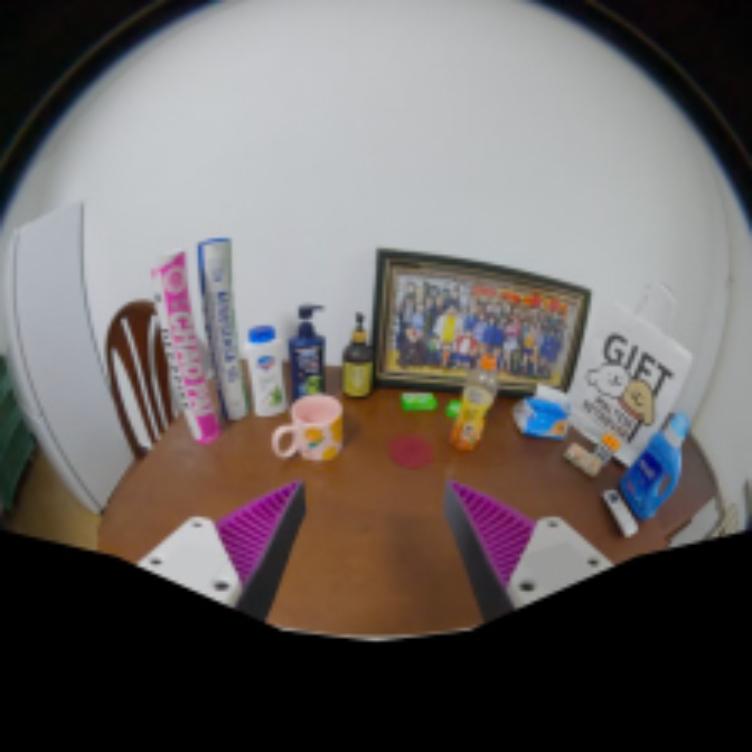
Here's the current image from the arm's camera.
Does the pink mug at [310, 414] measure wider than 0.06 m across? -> yes
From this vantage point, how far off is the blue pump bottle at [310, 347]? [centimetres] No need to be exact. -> 61 cm
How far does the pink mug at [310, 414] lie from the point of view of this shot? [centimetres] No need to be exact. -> 59 cm
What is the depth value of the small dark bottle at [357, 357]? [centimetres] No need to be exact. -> 68 cm
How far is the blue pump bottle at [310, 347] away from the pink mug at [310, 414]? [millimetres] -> 141 mm
